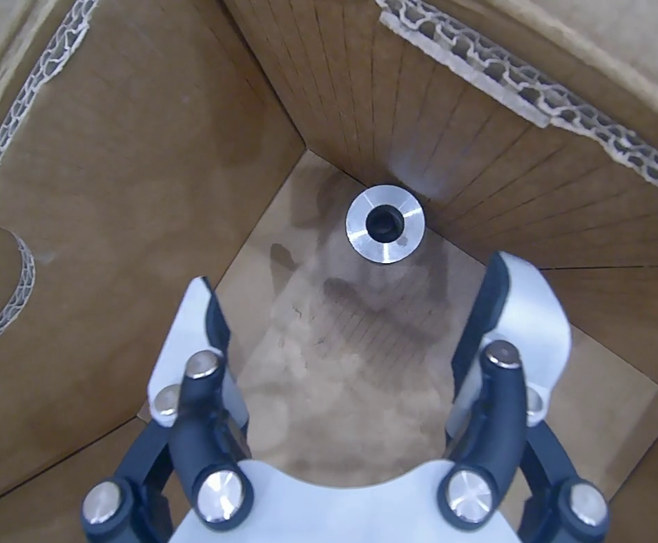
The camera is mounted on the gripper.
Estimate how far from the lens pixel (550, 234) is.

Maybe 4.2 inches.

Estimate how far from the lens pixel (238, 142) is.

Maybe 6.2 inches.

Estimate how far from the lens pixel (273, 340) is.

Maybe 9.0 inches.

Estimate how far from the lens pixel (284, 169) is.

Maybe 8.4 inches.

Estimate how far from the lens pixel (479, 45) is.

Maybe 2.3 inches.

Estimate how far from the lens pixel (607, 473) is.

Maybe 7.4 inches.

